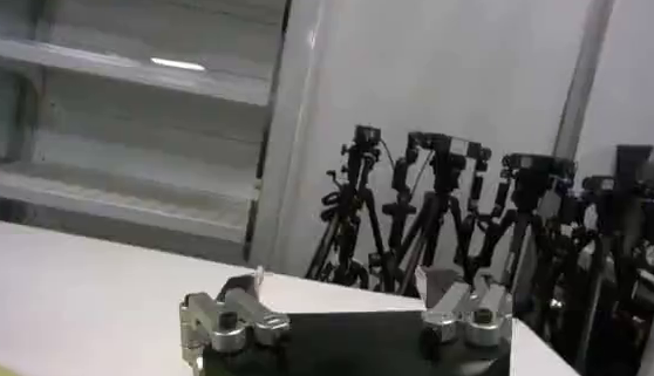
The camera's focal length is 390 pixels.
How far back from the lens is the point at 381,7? Approximately 59.1 in.
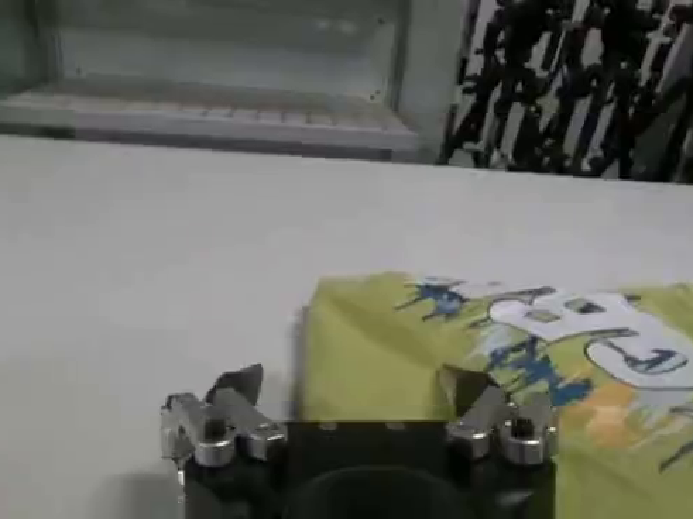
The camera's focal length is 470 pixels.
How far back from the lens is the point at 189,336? Approximately 9.9 in.
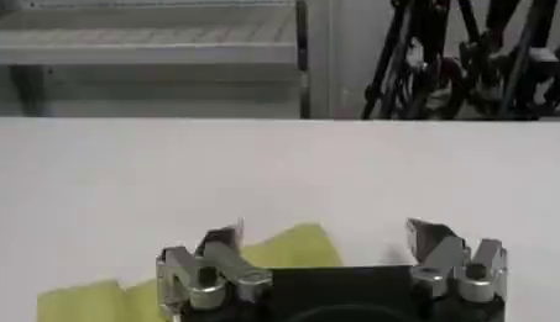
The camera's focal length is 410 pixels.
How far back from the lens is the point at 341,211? Approximately 10.5 in.
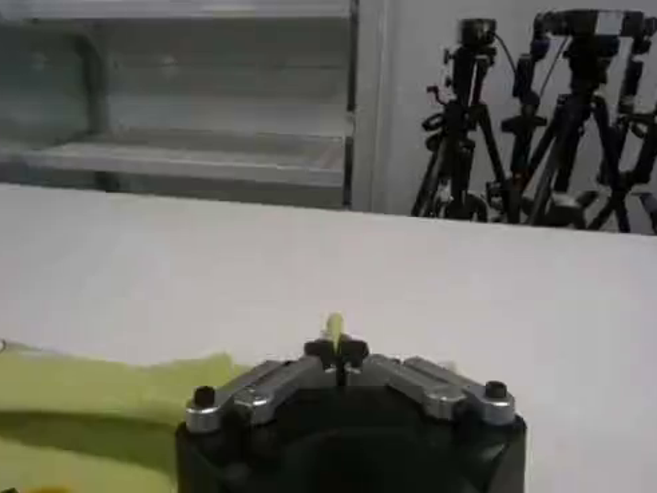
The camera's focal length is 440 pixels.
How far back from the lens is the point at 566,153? Approximately 42.6 in.
